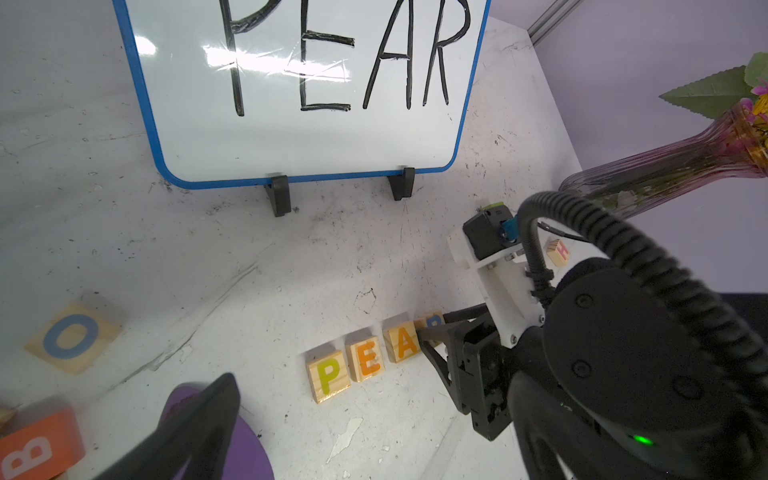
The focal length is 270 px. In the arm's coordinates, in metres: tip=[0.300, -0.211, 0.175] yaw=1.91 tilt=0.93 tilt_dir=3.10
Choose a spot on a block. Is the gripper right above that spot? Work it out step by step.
Block: pixel (329, 374)
Spot straight below the gripper: (295, 365)
Gap right in the image ≈ 0.026 m
Gap up in the image ≈ -0.006 m
Image right, in the arm's axes = (cos(yaw), sin(yaw)) = (cos(1.91), sin(1.91)) = (-0.333, 0.943)
Image up, in the arm's axes = (-sin(yaw), cos(yaw)) = (-0.943, -0.333)
Move = gap right × image right + gap up × image up = 0.026 × (-0.333, 0.943) + (-0.006) × (-0.943, -0.333) = (-0.003, 0.027) m
Target = tip + move = (0.300, -0.211) + (-0.003, 0.027) = (0.297, -0.184) m
Distance to move = √((-0.003)² + 0.027²) = 0.027 m
Lined up (within 0.02 m)? 0.027 ≥ 0.02, so no
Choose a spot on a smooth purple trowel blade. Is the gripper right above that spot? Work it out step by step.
Smooth purple trowel blade: pixel (246, 464)
Spot straight below the gripper: (295, 365)
Gap right in the image ≈ -0.029 m
Gap up in the image ≈ -0.053 m
Image right, in the arm's axes = (cos(yaw), sin(yaw)) = (cos(1.91), sin(1.91)) = (-0.333, 0.943)
Image up, in the arm's axes = (-sin(yaw), cos(yaw)) = (-0.943, -0.333)
Move = gap right × image right + gap up × image up = -0.029 × (-0.333, 0.943) + (-0.053) × (-0.943, -0.333) = (0.060, -0.010) m
Target = tip + move = (0.300, -0.211) + (0.060, -0.010) = (0.360, -0.221) m
Distance to move = √(0.060² + (-0.010)²) = 0.061 m
Lined up (within 0.02 m)? 0.061 ≥ 0.02, so no
